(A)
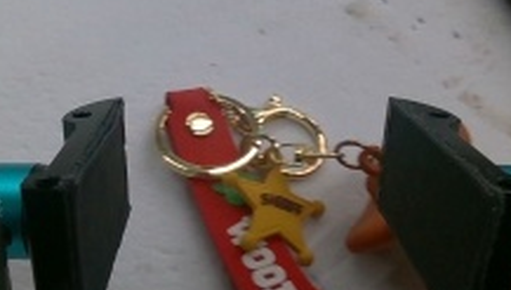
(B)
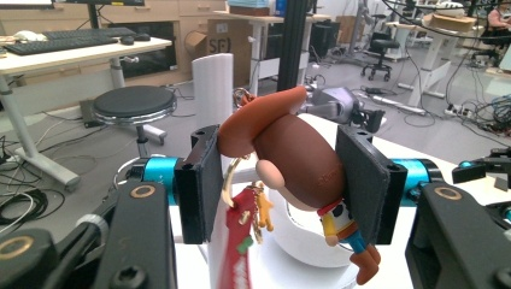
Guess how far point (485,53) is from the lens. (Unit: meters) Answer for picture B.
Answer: 4.299 m
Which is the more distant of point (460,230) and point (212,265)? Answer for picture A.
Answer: point (212,265)
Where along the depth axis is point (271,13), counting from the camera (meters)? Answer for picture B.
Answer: 2.089 m
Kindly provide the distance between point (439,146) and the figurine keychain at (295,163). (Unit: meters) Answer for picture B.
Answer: 2.397 m
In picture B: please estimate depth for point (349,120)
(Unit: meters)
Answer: 2.079 m
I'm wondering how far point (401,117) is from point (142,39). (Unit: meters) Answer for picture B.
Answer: 2.258 m
